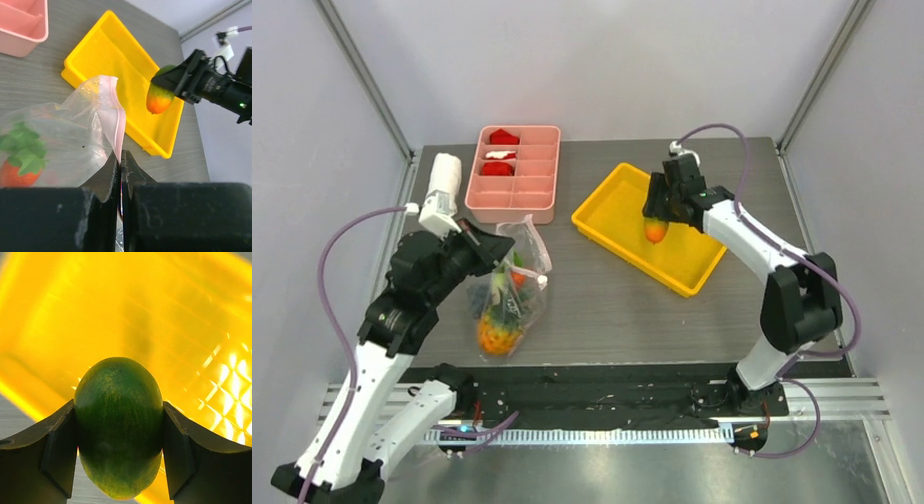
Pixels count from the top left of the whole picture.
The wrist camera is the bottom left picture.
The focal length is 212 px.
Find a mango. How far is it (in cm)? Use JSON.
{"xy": [119, 419], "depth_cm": 10.7}
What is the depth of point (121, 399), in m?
0.108
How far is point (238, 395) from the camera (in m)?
0.253
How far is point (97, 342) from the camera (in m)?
0.287
